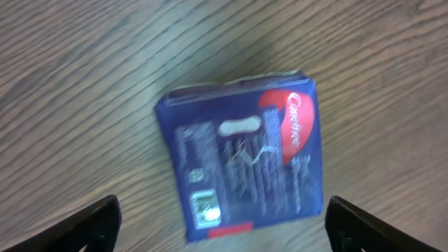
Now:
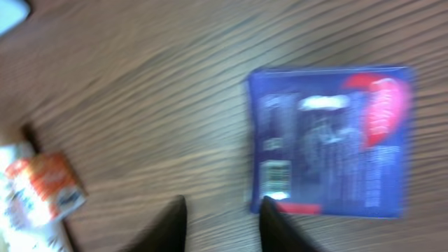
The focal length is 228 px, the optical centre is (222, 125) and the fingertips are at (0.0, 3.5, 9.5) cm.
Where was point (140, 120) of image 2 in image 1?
[26, 164]
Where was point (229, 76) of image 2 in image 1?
[118, 92]
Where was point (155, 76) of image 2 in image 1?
[25, 110]
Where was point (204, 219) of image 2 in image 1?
[136, 246]
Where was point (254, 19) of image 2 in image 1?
[124, 24]
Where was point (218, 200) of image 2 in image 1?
[146, 223]
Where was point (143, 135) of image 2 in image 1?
[37, 180]
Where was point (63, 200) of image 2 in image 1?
out of view
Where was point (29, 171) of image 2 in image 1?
out of view
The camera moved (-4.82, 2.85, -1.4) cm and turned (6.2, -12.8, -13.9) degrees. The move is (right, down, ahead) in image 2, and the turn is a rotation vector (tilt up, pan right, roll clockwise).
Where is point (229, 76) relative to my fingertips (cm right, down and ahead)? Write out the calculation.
Same point in image 1: (118, 92)
Lens distortion: small
Without the rotation = (118, 92) rotated by (-6.2, 12.8, 13.9) degrees = (182, 102)
Disparity in x = 182 - 229 = -47 px
Pixels from centre = 182 - 222 = -40 px
Depth = (focal length · move right - pixels from centre · move ahead) / disparity = (228 · (-4.82) - (-40) · (-1.4)) / (-47) = (-1098.96 - 56) / (-47) = -1154.96 / (-47) = 24.6 cm
Right of the camera = (x - centre x) · depth / focal length = (229 - 222) · 24.6 / 228 = 0.8 cm
Down from the camera = (y - centre y) · depth / focal length = (76 - 125) · 24.6 / 228 = -5.3 cm
Offset = (right, down, depth) - fingertips = (0.8, -5.3, 24.6) - (0.0, 3.5, 9.5) = (0.8, -8.8, 15.1) cm
Between the fingers? no
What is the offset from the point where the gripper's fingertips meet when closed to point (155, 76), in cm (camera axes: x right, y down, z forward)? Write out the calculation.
Same point in image 1: (25, 110)
Lens distortion: small
Without the rotation = (25, 110) rotated by (-6.2, 12.8, 13.9) degrees = (107, 101)
Disparity in x = 107 - 155 = -48 px
Pixels from centre = 107 - 222 = -115 px
Depth = (focal length · move right - pixels from centre · move ahead) / disparity = (228 · (-4.82) - (-115) · (-1.4)) / (-48) = (-1098.96 - 161) / (-48) = -1259.96 / (-48) = 26.2 cm
Right of the camera = (x - centre x) · depth / focal length = (155 - 222) · 26.2 / 228 = -7.7 cm
Down from the camera = (y - centre y) · depth / focal length = (76 - 125) · 26.2 / 228 = -5.6 cm
Offset = (right, down, depth) - fingertips = (-7.7, -5.6, 26.2) - (0.0, 3.5, 9.5) = (-7.7, -9.1, 16.7) cm
Between the fingers? no
